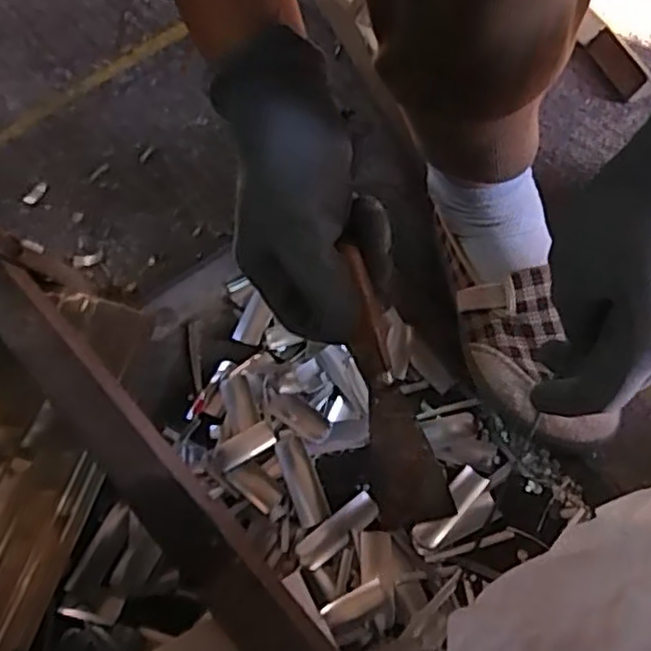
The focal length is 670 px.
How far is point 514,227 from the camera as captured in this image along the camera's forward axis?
1.498ft

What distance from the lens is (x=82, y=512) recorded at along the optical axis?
0.489m

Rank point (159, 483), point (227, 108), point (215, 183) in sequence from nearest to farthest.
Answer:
point (227, 108)
point (159, 483)
point (215, 183)

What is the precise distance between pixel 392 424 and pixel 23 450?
0.256 m

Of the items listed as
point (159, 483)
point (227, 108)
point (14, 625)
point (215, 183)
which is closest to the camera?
point (227, 108)

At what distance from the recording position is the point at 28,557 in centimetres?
46.5

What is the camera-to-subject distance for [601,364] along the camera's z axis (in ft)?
0.918

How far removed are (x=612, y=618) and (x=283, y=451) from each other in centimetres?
25.3

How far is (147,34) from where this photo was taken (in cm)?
74.5

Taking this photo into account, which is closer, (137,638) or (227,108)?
(227,108)

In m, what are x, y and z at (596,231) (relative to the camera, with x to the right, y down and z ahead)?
(0.110, -0.038, 0.254)

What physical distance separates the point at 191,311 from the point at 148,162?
0.172 m

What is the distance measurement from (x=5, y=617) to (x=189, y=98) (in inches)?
18.51

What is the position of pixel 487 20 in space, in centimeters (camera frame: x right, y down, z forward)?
(6.4, -11.7, 25.3)

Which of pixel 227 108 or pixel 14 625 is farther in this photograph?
pixel 14 625

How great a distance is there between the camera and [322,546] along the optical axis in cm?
46.8

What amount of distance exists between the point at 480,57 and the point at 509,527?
1.058 feet

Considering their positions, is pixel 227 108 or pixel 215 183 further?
pixel 215 183

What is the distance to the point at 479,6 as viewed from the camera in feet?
0.807

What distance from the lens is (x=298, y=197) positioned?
0.336 meters

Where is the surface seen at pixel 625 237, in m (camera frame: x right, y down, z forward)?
(0.118, -0.035, 0.244)

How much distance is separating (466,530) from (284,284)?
0.735ft

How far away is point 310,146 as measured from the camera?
1.104 feet
